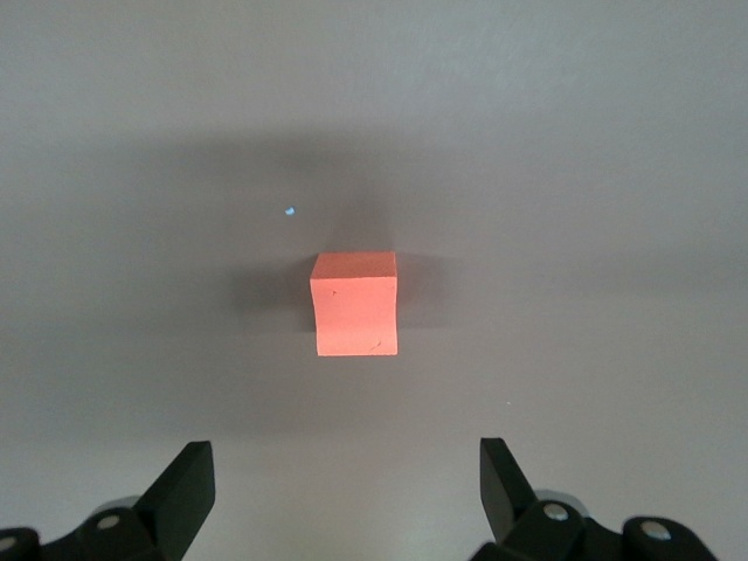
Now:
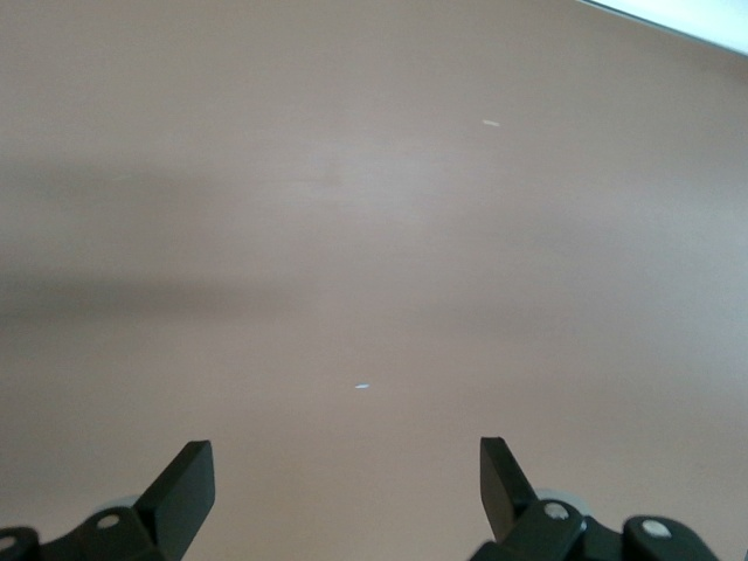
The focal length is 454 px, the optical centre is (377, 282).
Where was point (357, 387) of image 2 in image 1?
[286, 216]
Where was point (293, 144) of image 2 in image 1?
out of view
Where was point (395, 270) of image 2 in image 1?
[302, 41]
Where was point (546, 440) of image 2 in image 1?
[594, 296]
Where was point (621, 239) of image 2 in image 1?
out of view
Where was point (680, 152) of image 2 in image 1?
out of view
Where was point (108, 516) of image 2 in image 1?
on the gripper
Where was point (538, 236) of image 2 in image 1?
out of view
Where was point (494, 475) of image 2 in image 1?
on the gripper
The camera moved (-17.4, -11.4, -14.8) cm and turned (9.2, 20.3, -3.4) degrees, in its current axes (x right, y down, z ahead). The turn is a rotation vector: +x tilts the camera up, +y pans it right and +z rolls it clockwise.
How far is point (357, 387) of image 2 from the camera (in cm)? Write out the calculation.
In image 1: (286, 216)
Lens distortion: small
Corrected for the turn = (286, 216) rotated by (-9.2, -20.3, 3.4) degrees = (102, 275)
Parallax in x = 102 − 357 = -255 px
Pixels from centre = 102 − 377 = -275 px
Depth = (focal length × move right − pixels from centre × move ahead) ÷ parallax = (454 × (-17.4) − (-275) × (-14.8)) ÷ (-255) = (-7899.6 − 4070) ÷ (-255) = -11969.6 ÷ (-255) = 46.9 cm
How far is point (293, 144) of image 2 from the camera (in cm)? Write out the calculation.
In image 1: out of view, so can't triangulate
Depth ≈ 39.6 cm
